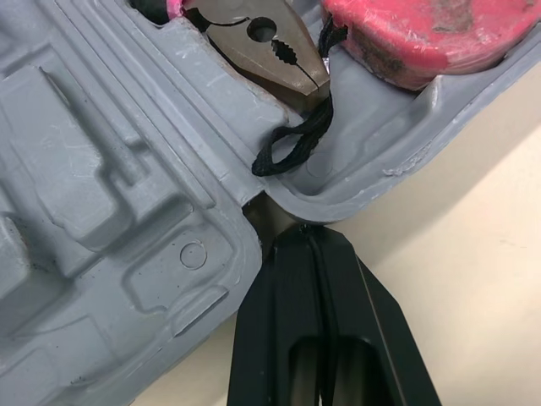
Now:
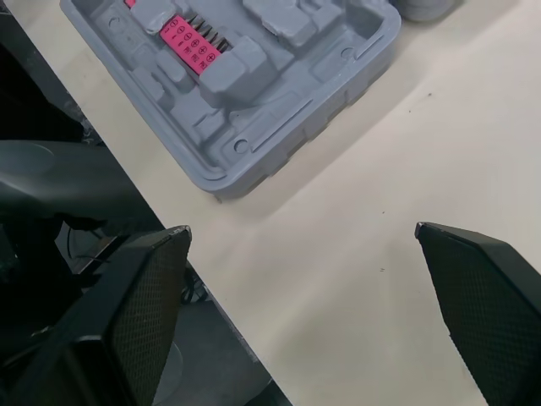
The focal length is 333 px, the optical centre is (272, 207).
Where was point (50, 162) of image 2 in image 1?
out of view
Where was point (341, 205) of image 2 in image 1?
out of view
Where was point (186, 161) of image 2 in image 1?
out of view
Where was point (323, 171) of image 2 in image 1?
out of view
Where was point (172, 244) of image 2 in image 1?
on the gripper
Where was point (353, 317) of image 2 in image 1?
out of view
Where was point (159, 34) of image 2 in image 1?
out of view
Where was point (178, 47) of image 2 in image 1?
out of view
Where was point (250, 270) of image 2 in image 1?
out of view
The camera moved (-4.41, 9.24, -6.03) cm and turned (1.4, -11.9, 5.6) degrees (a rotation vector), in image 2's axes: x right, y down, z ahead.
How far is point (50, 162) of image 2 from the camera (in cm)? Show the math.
Same point in image 1: out of view, so can't triangulate
Depth ~ 33.4 cm
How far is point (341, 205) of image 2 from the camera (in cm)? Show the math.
Same point in image 1: out of view, so can't triangulate
Depth ~ 14.2 cm
